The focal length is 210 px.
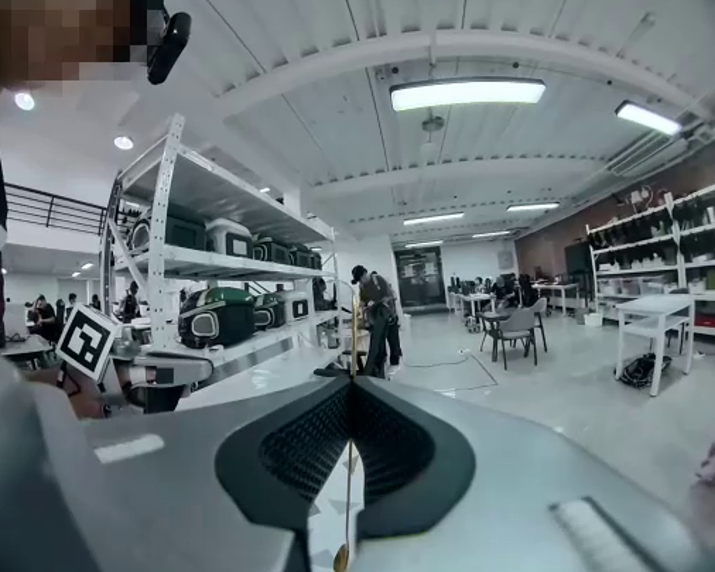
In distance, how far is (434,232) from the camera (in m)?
4.76

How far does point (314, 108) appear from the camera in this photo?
5.039 feet

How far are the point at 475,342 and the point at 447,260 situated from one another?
2196mm

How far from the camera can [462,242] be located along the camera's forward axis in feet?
15.57

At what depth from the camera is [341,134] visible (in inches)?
77.13

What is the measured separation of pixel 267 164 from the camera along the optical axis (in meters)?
2.00

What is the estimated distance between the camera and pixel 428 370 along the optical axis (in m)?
2.73

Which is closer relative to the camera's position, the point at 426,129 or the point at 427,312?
the point at 426,129

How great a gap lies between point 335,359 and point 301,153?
231.7 cm

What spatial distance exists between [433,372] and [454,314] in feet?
9.17

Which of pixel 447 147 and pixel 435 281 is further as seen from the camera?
pixel 435 281

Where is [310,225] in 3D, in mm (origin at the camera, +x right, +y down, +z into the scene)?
(-415, -530, 1791)

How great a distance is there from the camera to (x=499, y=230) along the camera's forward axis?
424.5 cm

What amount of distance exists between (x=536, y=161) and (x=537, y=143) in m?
0.43

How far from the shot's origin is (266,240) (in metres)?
1.30

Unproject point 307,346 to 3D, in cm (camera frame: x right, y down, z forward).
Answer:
(-57.8, 70.6, 239.4)

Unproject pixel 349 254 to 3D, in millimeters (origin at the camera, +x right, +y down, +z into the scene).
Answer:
(-202, -802, 5437)

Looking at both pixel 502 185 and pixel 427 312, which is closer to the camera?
pixel 502 185

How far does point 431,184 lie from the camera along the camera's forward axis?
3.21m

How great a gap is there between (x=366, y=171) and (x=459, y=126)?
1.38m

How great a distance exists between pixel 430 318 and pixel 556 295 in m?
3.27

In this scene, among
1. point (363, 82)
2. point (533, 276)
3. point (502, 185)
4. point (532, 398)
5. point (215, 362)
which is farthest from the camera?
point (533, 276)

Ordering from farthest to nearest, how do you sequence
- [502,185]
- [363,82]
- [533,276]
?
1. [533,276]
2. [502,185]
3. [363,82]
